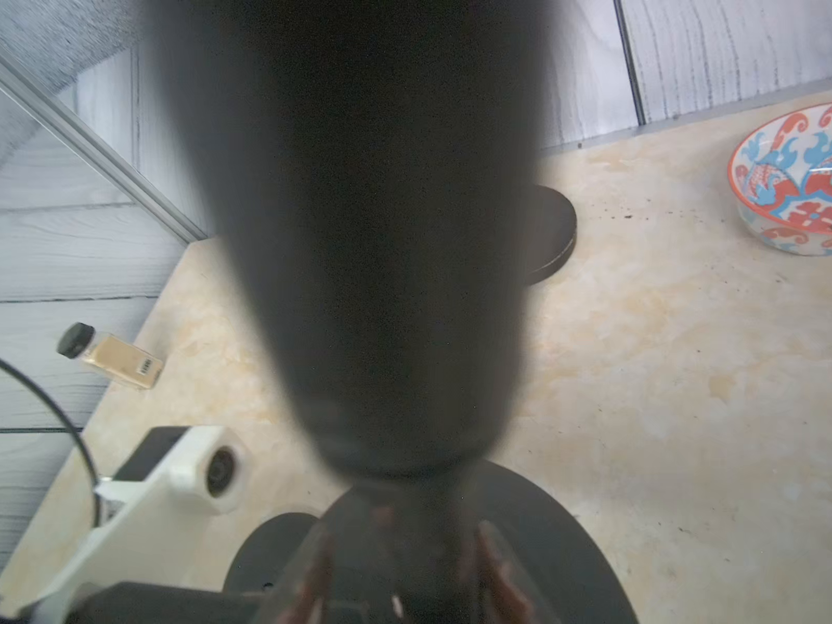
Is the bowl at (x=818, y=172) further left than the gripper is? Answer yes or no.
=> no
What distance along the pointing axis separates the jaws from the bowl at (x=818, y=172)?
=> I'd say 21.9 centimeters.
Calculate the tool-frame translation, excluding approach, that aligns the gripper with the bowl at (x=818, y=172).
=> Move the gripper 30.1 centimeters right and 7.2 centimeters up.
